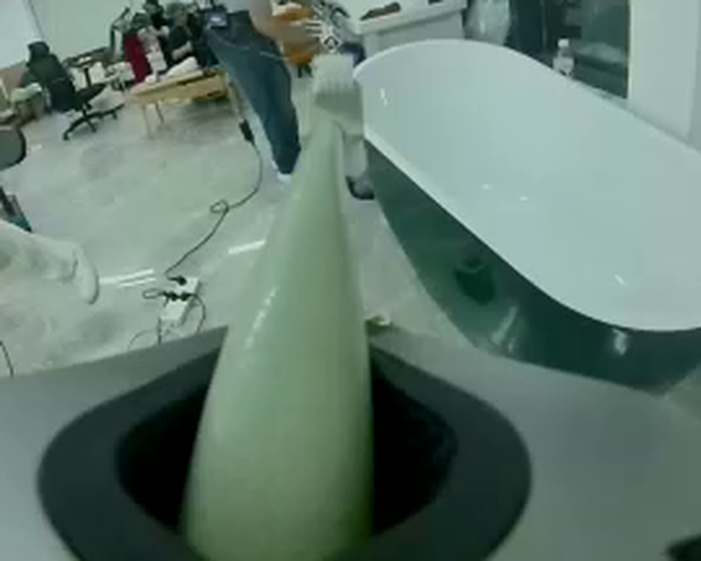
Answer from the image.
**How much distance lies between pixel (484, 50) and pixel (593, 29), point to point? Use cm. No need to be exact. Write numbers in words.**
seventy-four centimetres

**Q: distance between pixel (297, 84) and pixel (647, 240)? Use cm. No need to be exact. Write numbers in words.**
three hundred thirteen centimetres

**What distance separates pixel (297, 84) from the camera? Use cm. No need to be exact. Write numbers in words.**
three hundred twenty-four centimetres

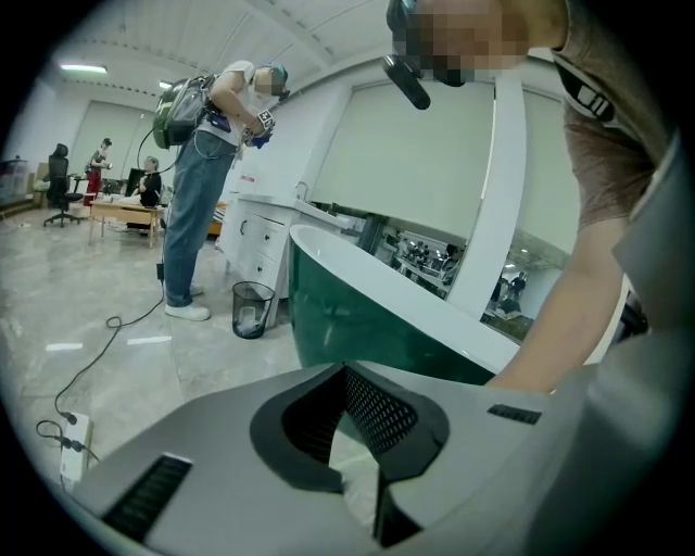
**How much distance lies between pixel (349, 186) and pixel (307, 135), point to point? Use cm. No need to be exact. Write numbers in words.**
ninety centimetres

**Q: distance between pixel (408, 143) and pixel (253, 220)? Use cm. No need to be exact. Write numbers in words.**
one hundred thirty-three centimetres

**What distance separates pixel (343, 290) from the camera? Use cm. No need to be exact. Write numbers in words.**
thirty-five centimetres

